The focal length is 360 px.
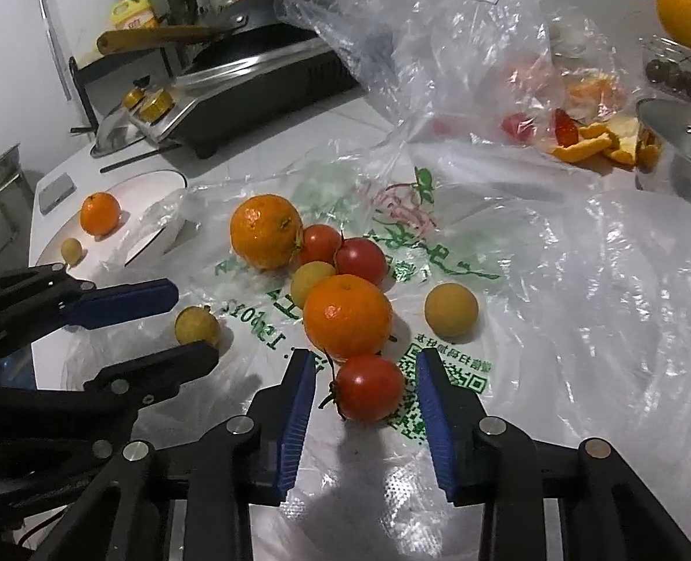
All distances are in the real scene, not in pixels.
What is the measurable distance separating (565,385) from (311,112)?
1.364 ft

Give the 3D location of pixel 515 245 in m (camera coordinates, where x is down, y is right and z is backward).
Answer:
(-0.015, 0.076, -0.147)

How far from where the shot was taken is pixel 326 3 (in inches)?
14.82

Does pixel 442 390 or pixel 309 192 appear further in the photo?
pixel 309 192

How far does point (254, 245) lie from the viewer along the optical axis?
0.648ft

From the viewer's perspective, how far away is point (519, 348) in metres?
0.148

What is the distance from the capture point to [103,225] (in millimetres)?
280

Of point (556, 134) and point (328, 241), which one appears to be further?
point (556, 134)

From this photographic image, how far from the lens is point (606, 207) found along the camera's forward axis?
0.101m

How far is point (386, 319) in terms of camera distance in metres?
0.150

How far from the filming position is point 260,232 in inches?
7.68

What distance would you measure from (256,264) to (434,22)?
243mm

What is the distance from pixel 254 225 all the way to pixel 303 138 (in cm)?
20.5

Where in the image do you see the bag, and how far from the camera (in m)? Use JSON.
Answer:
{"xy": [573, 291], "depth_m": 0.110}

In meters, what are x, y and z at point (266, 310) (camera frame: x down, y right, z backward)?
(0.017, -0.045, -0.200)

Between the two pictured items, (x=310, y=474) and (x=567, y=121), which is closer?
(x=310, y=474)

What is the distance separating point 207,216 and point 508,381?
0.198 m

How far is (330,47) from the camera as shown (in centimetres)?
36.7
